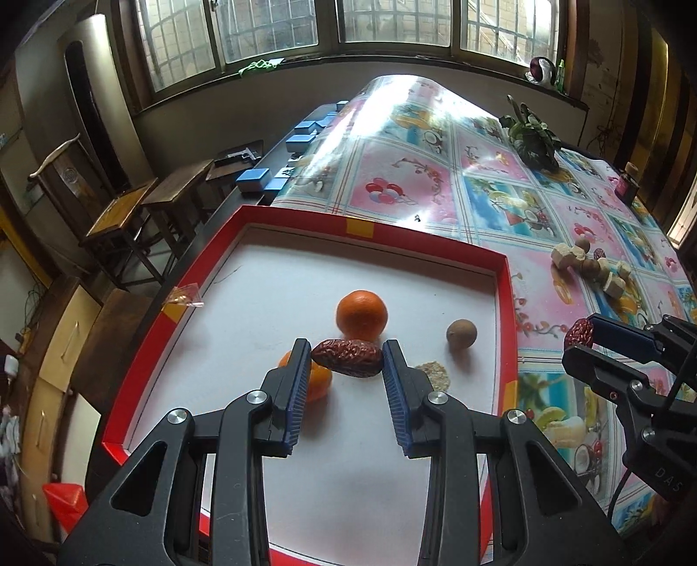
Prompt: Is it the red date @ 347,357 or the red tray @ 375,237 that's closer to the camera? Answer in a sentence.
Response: From the camera's viewpoint, the closer of the red date @ 347,357 and the red tray @ 375,237 is the red date.

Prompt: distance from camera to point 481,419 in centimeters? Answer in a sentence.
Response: Looking through the camera, point 481,419 is about 6.9 cm away.

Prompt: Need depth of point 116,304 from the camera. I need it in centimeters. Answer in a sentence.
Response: From the viewpoint of this photo, point 116,304 is 60.6 cm away.

